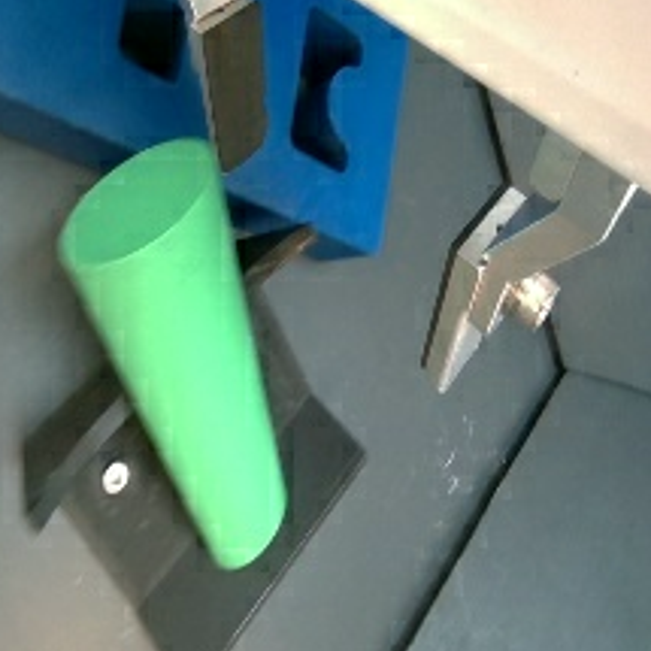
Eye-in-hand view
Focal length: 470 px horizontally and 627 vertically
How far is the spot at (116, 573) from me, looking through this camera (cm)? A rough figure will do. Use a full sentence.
The range from the camera to the spot at (116, 573) is 21 cm.
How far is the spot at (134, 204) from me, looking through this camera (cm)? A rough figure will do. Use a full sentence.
The range from the camera to the spot at (134, 204) is 12 cm.
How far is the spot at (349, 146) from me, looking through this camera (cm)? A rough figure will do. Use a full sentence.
The range from the camera to the spot at (349, 146) is 22 cm.
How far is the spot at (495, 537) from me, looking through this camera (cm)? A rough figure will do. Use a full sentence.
The range from the camera to the spot at (495, 537) is 34 cm.
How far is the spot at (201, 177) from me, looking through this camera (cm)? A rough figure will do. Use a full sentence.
The range from the camera to the spot at (201, 177) is 12 cm.
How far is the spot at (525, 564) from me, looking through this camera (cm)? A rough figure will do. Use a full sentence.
The range from the camera to the spot at (525, 564) is 34 cm.
